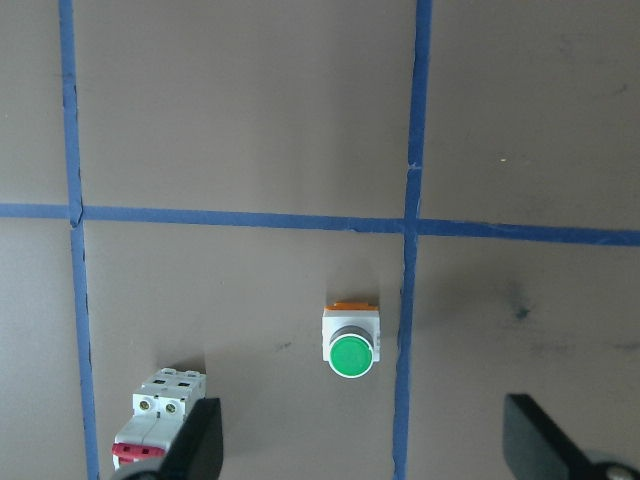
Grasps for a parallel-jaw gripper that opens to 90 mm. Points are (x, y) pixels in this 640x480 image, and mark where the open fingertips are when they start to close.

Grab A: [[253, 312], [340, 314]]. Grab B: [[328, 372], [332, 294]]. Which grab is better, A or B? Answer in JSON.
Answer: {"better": "B", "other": "finger_hits_object"}

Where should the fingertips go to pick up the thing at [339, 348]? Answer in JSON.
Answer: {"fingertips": [[307, 334], [395, 335]]}

